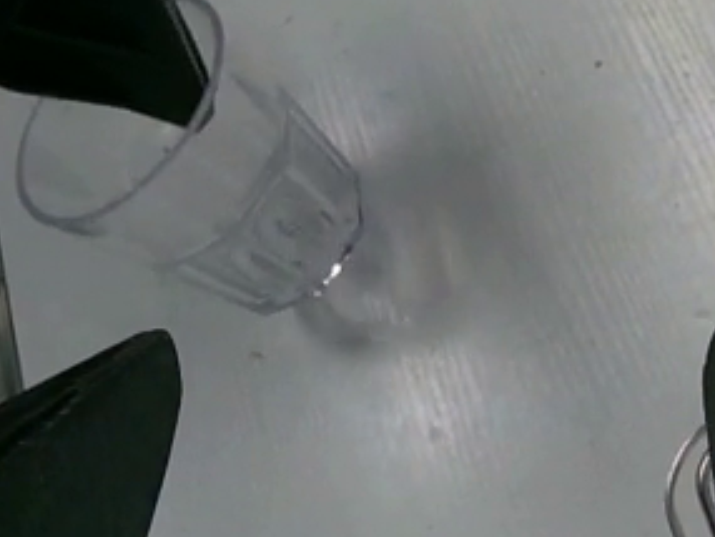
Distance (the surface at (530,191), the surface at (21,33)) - 188 mm
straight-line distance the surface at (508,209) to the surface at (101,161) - 149 mm
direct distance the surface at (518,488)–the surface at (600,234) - 98 mm
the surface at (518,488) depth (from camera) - 353 mm
